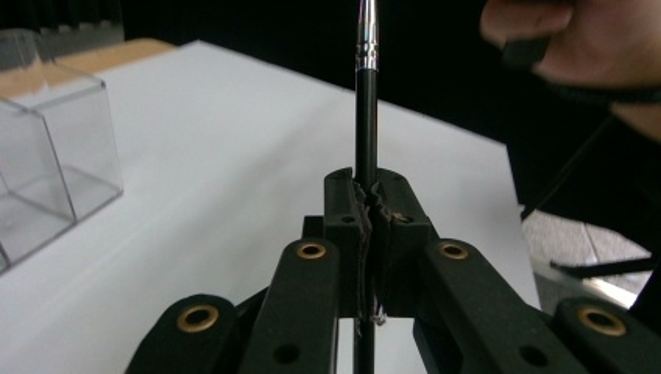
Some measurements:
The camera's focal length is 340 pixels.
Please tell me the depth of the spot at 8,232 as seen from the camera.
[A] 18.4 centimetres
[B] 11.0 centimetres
[A]
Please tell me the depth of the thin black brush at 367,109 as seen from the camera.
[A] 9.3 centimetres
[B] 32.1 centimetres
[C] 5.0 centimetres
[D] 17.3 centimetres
[A]
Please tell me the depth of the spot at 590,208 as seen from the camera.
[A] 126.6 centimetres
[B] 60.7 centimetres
[A]
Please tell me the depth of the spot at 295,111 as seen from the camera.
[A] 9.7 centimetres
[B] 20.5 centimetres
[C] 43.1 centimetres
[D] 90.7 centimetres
[C]
